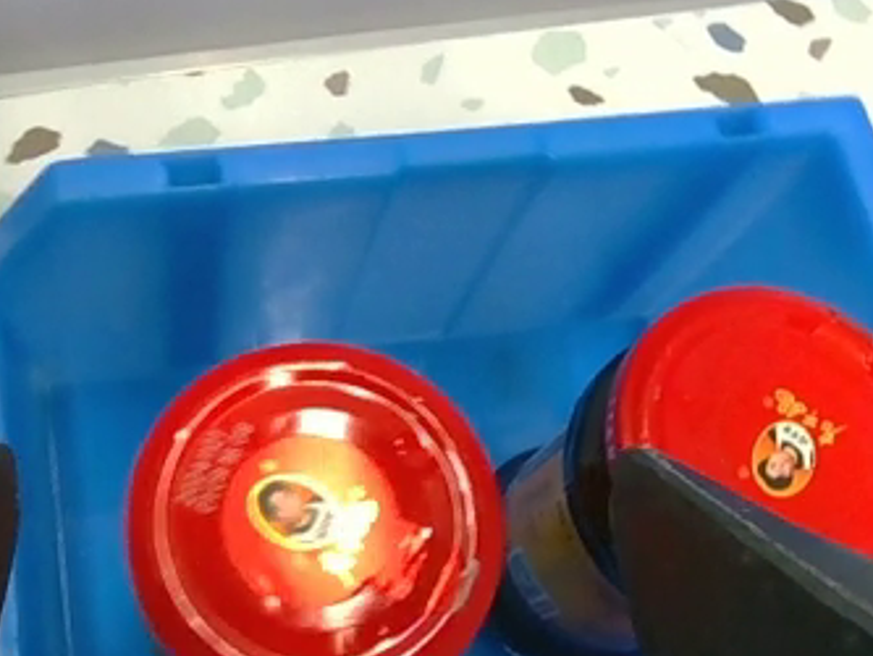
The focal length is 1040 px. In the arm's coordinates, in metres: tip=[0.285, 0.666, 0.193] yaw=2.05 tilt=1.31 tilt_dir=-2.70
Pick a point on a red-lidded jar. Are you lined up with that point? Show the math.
Red-lidded jar: at (315, 528)
Going straight down, the gripper lands at: (289, 525)
Error right in the image ≈ 0.005 m
Error up in the image ≈ -0.001 m
Image right, in the arm's axes = (cos(yaw), sin(yaw)) = (cos(2.05), sin(2.05)) = (-0.461, 0.887)
Image up, in the arm's axes = (-sin(yaw), cos(yaw)) = (-0.887, -0.461)
Move = error right × image right + error up × image up = 0.005 × (-0.461, 0.887) + (-0.001) × (-0.887, -0.461) = (-0.001, 0.005) m
New position = tip + move = (0.285, 0.666) + (-0.001, 0.005) = (0.284, 0.671) m
Length of the move = √((-0.001)² + 0.005²) = 0.005 m
Lined up (within 0.02 m)? 0.005 < 0.02, so yes
